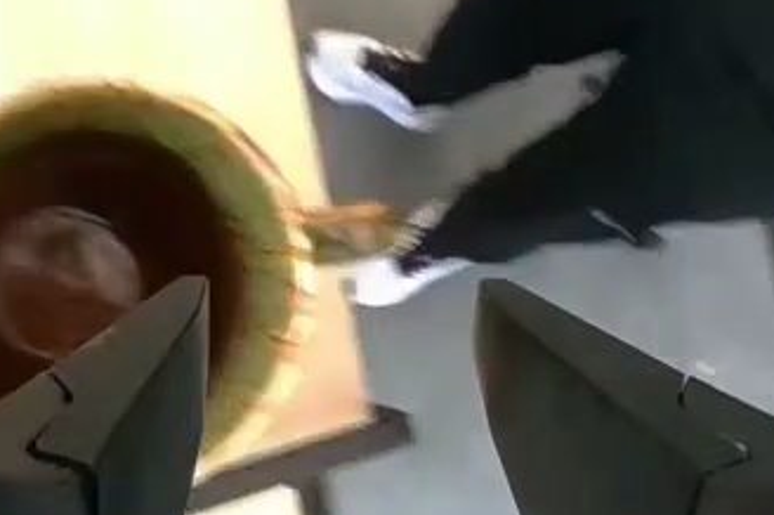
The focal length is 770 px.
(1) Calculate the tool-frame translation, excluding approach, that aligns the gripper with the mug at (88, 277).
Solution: left 81 mm, down 69 mm
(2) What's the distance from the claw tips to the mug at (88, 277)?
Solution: 183 mm
